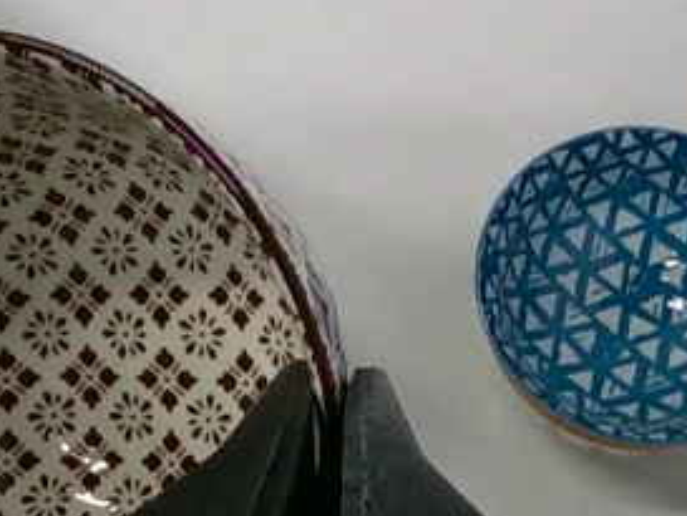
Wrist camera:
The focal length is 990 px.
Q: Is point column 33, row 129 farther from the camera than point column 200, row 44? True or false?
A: False
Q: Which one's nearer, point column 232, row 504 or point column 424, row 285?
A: Going with point column 232, row 504.
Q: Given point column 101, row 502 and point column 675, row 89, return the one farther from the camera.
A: The more distant is point column 675, row 89.
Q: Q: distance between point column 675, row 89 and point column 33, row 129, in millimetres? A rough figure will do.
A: Looks like 357 millimeters.
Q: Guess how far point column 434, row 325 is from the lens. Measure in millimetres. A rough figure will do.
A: 423 millimeters, roughly.
